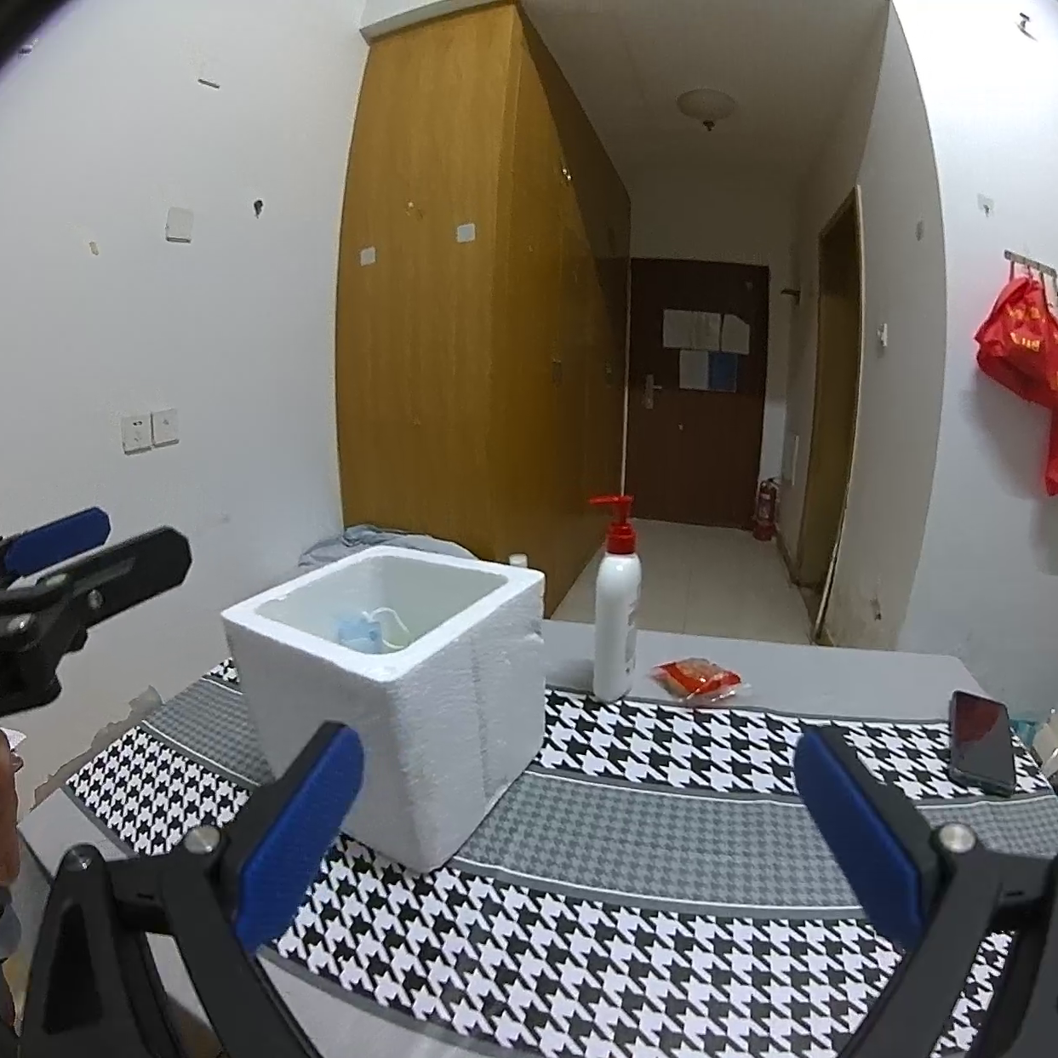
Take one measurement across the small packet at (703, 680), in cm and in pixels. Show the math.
Actual span ≈ 8.4 cm
Opposite edges: (660, 683), (741, 678)
Apparent span = √((741 − 660)² + (683 − 678)²) = 81 px
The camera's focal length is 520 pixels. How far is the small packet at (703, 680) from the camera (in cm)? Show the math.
Depth = focal length × actual span ÷ apparent span = 520 × 8.4 ÷ 81 = 53.9 cm
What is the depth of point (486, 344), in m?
1.41
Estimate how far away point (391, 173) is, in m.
1.25
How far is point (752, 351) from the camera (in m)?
3.44
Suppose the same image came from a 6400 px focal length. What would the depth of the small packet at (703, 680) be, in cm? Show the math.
Depth = focal length × actual span ÷ apparent span = 6400 × 8.4 ÷ 81 = 663.7 cm
